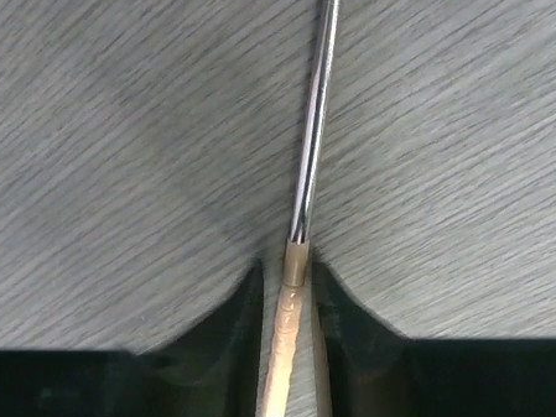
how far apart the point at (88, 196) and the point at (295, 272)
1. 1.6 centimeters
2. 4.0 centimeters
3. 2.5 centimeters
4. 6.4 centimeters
4
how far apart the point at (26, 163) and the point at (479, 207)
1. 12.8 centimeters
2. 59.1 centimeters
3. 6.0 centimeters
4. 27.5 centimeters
1
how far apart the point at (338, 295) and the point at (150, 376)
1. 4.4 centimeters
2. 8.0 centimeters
2
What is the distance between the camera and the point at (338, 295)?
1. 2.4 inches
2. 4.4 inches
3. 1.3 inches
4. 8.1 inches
2
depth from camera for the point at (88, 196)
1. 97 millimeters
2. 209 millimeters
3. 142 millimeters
3
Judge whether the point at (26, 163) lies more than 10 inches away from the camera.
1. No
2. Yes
1
